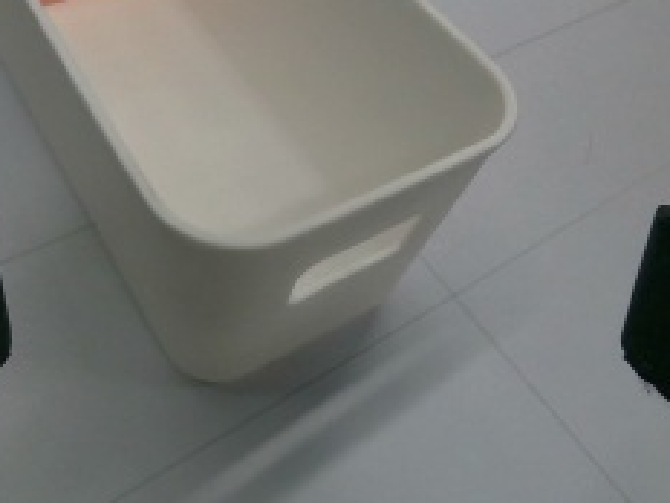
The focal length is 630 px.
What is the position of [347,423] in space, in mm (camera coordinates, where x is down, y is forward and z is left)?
(56, 205, -4)

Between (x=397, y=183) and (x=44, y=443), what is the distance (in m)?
0.131

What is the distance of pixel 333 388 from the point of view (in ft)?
0.689

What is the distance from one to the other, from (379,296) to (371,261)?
4.0 cm

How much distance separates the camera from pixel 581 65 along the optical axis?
1.091 ft

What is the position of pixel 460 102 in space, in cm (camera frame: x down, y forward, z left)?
(-4.0, 17.6, -3.4)

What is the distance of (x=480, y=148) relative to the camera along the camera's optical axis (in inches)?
5.92

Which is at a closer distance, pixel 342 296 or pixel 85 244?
pixel 342 296

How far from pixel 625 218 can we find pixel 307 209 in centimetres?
13.8

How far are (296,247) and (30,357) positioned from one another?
115mm

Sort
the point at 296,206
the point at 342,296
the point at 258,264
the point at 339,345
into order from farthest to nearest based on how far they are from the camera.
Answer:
1. the point at 296,206
2. the point at 339,345
3. the point at 342,296
4. the point at 258,264

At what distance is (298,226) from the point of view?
0.128m

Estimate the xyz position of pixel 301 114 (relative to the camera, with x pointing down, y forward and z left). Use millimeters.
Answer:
(-54, 249, 14)

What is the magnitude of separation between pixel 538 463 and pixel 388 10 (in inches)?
5.95

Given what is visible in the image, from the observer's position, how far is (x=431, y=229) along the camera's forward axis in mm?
185

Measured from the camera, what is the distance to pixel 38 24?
0.478 ft

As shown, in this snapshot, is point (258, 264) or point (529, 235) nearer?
point (258, 264)

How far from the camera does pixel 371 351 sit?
0.725 feet

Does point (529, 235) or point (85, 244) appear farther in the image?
point (529, 235)

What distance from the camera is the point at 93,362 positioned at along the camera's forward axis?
0.647 ft

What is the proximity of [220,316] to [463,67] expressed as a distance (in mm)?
91

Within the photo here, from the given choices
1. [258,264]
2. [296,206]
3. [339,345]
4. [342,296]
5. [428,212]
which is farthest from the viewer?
[296,206]

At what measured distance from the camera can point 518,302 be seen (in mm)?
245
